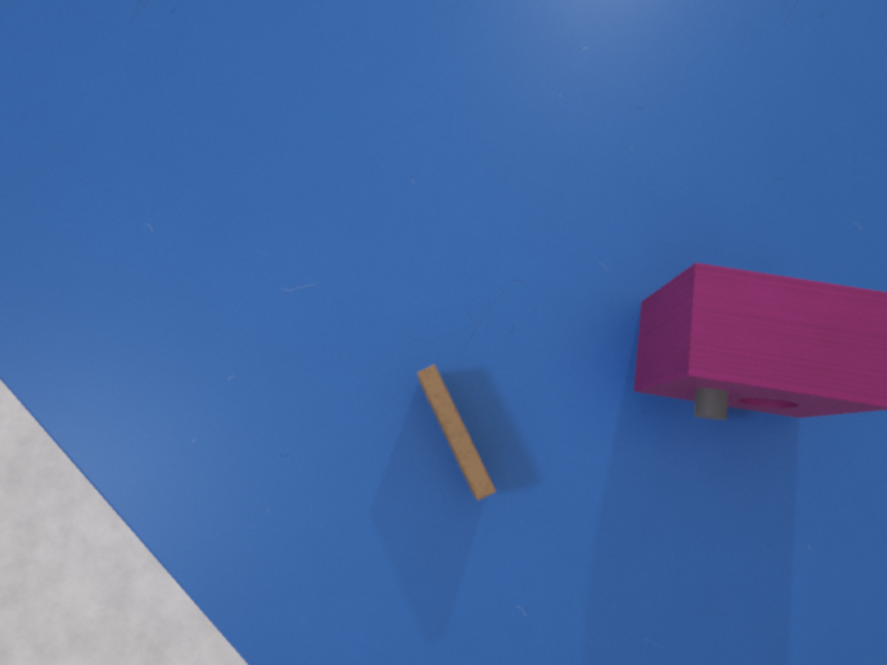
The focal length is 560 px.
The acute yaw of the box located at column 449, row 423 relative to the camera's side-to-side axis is 64 degrees.
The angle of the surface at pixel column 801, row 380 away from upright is 90 degrees.
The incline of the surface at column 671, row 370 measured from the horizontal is 90 degrees.
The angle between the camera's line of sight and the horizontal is 78 degrees.
